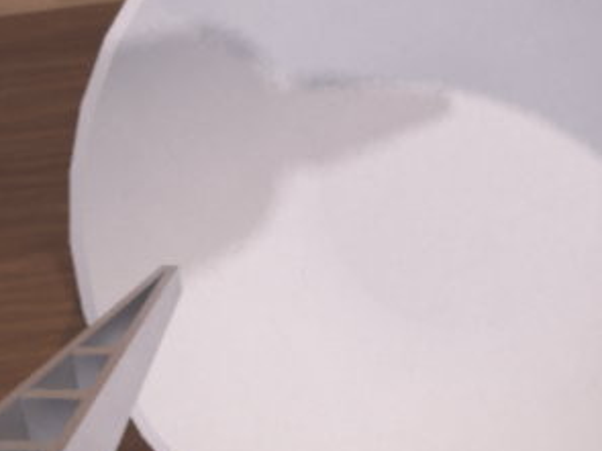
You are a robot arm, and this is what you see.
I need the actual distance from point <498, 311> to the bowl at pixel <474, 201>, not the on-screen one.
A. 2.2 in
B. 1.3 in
B
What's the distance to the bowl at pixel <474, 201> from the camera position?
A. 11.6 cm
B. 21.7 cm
B
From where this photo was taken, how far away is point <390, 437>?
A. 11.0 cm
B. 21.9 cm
B
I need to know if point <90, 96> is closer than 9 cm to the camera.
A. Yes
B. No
B
